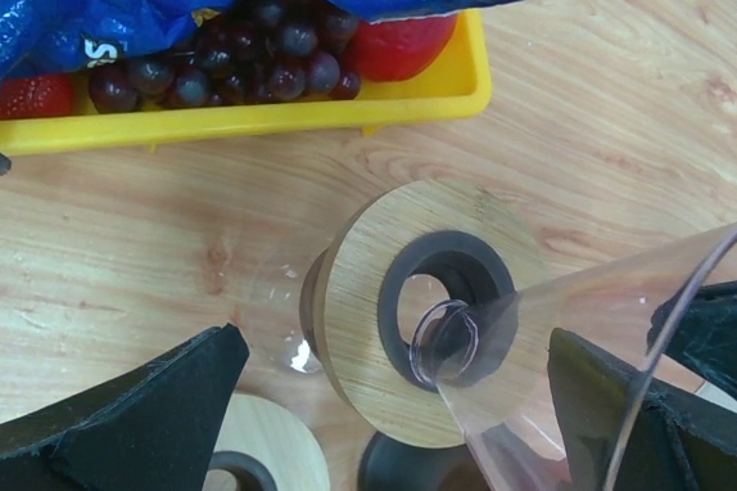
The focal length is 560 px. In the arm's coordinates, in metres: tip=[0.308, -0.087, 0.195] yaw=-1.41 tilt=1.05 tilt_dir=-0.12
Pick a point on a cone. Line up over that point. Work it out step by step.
Cone: at (584, 347)
Spot straight below the gripper: (334, 336)
Error right in the picture ≈ 0.024 m
Error up in the picture ≈ -0.001 m
Picture right, in the arm's axes = (cos(yaw), sin(yaw)) = (cos(-1.41), sin(-1.41)) = (0.160, -0.987)
Picture up, in the arm's axes = (-sin(yaw), cos(yaw)) = (0.987, 0.160)
Move = error right * picture right + error up * picture up = 0.024 * (0.160, -0.987) + (-0.001) * (0.987, 0.160) = (0.003, -0.024) m
New position = tip + move = (0.308, -0.087) + (0.003, -0.024) = (0.311, -0.111) m
Distance to move = sqrt(0.003^2 + (-0.024)^2) = 0.024 m
Lined up already (within 0.02 m)? 0.024 >= 0.02, so no
